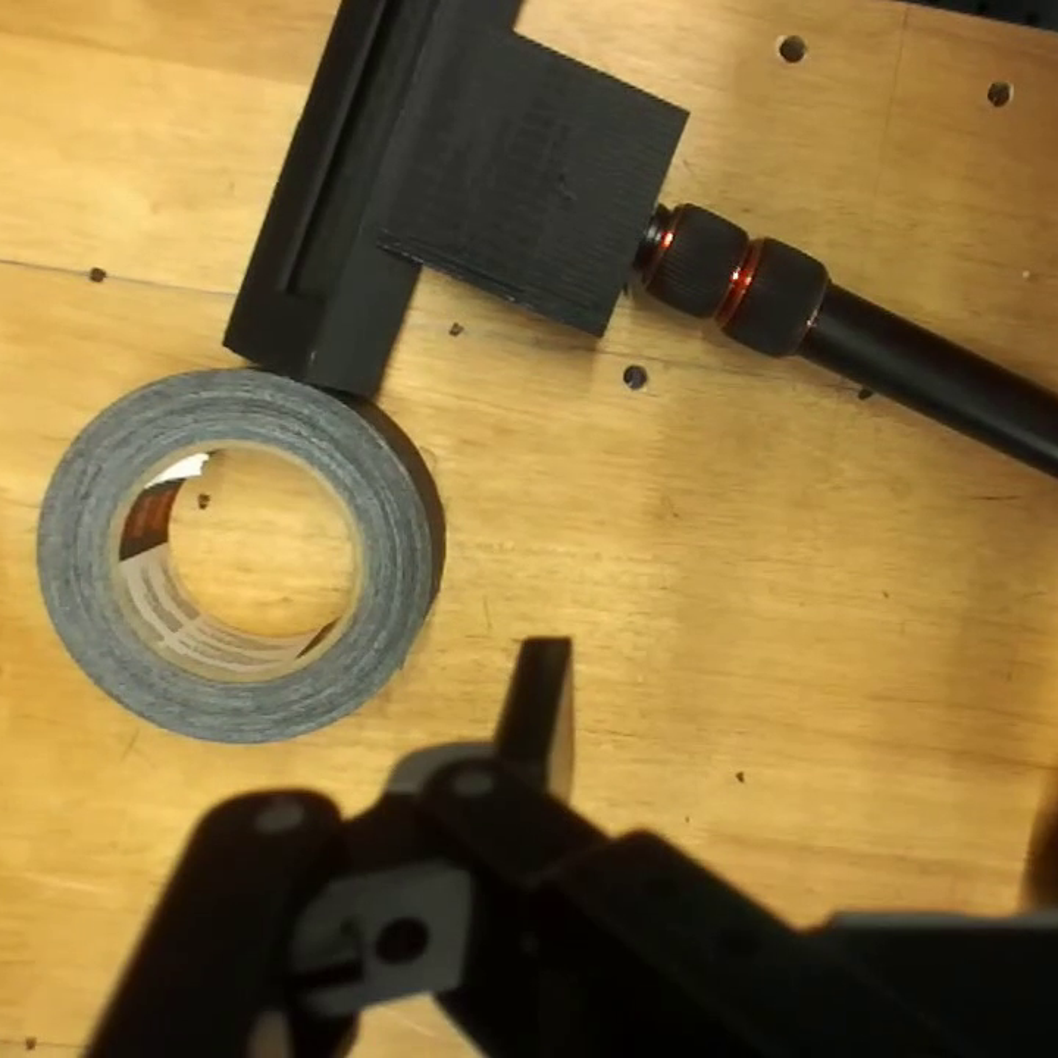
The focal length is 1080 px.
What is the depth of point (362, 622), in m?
0.367
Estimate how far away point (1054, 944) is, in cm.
9.4
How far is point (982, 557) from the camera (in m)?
0.435
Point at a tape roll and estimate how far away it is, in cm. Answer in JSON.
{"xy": [229, 685], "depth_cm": 36.5}
